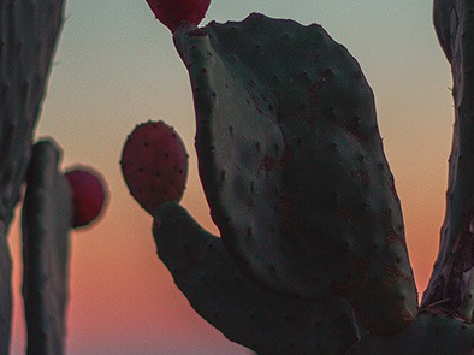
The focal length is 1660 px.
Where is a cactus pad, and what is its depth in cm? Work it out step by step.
Position in the image: (300, 166)
Opposite edges: (226, 23), (381, 330)
Apparent size = √((381 - 226)² + (330 - 23)²) = 344 px
True size ≈ 23.9 cm
Distance = focal length × true size / apparent size = 1660 × 23.9 / 344 = 115.3 cm
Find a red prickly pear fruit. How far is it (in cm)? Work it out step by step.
Position in the image: (154, 165)
Opposite edges: (152, 120), (154, 212)
Apparent size = √((154 - 152)² + (212 - 120)²) = 92 px
True size ≈ 7.2 cm
Distance = focal length × true size / apparent size = 1660 × 7.2 / 92 = 129.9 cm
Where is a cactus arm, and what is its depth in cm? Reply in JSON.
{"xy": [10, 137], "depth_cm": 136.7}
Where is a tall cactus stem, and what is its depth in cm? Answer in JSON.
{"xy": [469, 123], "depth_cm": 118.9}
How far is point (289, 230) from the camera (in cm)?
116.2
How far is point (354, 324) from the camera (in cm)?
116.7
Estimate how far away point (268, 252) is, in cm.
114.7
